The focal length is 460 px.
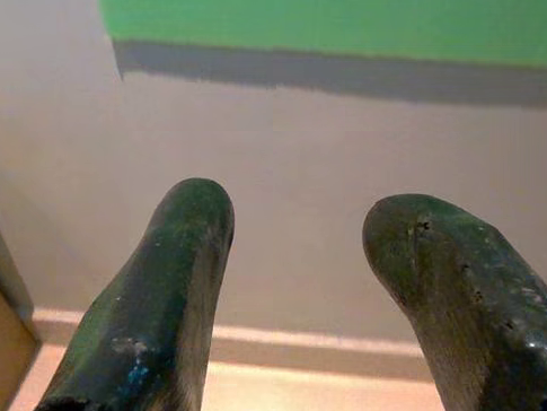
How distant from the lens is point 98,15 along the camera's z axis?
0.493 m

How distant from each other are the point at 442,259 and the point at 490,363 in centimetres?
1.7

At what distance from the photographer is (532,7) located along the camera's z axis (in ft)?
1.394

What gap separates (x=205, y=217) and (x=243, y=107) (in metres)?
0.481

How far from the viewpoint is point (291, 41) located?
47.6cm

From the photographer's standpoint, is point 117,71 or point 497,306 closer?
point 497,306

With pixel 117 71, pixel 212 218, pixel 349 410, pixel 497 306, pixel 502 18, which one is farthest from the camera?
pixel 349 410

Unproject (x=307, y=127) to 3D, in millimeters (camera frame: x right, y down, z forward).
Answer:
(42, -97, 552)

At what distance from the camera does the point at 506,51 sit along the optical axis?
0.453m

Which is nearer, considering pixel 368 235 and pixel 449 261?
pixel 449 261

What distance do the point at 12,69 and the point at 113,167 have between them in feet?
0.570

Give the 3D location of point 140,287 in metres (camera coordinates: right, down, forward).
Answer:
(-0.018, 0.011, 0.063)

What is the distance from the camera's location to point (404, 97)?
1.667 feet

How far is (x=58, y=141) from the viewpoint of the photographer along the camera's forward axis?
62.0cm

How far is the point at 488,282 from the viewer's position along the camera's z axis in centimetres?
6.4

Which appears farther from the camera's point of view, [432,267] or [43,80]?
[43,80]

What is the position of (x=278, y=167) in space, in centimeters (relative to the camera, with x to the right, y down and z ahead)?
(0.6, -5.0, 59.5)

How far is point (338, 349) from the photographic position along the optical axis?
2.717 ft

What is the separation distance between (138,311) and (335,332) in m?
0.799

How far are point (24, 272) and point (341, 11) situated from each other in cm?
71.7

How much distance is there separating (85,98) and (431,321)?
1.901 ft

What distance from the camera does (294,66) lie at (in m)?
0.497

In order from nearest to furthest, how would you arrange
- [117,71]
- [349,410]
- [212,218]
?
[212,218] < [117,71] < [349,410]
